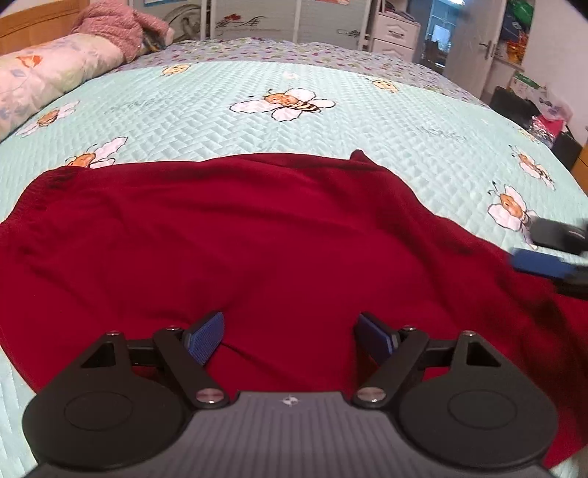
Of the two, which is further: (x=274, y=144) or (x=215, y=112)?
(x=215, y=112)

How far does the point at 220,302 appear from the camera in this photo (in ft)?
0.496

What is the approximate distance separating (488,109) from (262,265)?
104.7 cm

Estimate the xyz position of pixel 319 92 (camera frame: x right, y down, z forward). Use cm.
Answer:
(5.8, -30.2, 46.4)

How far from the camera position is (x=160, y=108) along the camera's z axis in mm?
368

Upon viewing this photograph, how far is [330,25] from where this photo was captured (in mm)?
1622

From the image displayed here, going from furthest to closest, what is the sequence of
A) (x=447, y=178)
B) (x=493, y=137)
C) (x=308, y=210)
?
(x=493, y=137) → (x=447, y=178) → (x=308, y=210)

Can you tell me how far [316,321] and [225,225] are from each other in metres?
0.090

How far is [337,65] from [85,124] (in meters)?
0.722

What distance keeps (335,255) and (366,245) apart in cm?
2.4

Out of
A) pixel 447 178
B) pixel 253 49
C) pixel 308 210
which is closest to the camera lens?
pixel 308 210

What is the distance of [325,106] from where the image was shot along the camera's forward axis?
15.84 inches

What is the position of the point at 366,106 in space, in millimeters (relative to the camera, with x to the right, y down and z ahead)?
(139, -262, 439)

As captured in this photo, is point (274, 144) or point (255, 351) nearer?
point (255, 351)

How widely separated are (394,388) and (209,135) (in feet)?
1.060

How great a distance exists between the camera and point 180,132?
307 millimetres

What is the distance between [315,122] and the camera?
13.81 inches

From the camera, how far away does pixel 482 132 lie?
1.594 feet

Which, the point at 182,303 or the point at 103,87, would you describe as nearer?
the point at 182,303

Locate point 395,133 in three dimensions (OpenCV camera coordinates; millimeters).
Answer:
(158, -173, 362)

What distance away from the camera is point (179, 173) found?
0.219 meters

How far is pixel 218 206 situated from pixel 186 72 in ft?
1.897

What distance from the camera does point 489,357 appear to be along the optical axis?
0.068 meters
